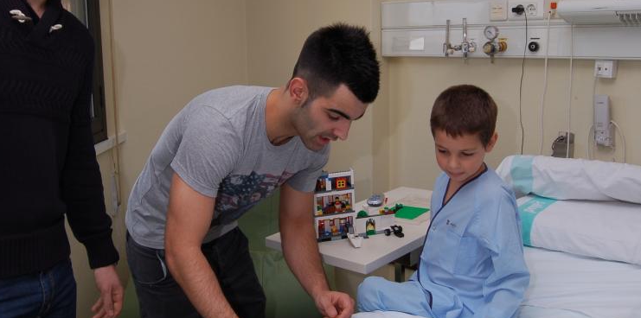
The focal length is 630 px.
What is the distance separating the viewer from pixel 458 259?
63.5 inches

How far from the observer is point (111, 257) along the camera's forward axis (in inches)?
55.2

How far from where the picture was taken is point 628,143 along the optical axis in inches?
95.0

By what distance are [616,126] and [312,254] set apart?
1376 millimetres

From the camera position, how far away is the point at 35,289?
1.15 metres

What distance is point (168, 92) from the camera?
2940 millimetres

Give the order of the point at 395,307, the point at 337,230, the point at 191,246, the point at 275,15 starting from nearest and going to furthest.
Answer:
the point at 191,246 → the point at 395,307 → the point at 337,230 → the point at 275,15

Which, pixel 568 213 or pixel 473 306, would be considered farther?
pixel 568 213

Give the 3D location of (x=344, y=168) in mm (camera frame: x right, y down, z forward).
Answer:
(116, 48, 3091)

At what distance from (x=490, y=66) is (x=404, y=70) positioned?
42cm

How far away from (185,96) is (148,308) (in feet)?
5.04

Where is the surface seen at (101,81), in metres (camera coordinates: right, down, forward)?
(-0.90, -0.32, 2.55)

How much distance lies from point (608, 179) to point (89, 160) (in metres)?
1.58

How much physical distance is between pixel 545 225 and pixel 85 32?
1456 mm

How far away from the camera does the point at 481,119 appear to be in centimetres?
165

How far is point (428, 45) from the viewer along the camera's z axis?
2761mm

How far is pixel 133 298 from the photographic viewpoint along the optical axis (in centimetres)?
242

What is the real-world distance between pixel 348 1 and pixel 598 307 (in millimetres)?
1762

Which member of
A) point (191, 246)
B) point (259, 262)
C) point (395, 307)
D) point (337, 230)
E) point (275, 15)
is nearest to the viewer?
point (191, 246)

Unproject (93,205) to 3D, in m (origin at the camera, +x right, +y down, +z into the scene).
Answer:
(-0.51, 0.10, 1.38)

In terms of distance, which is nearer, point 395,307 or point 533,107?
point 395,307

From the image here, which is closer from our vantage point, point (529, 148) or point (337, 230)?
point (337, 230)

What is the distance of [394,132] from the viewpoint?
303 cm
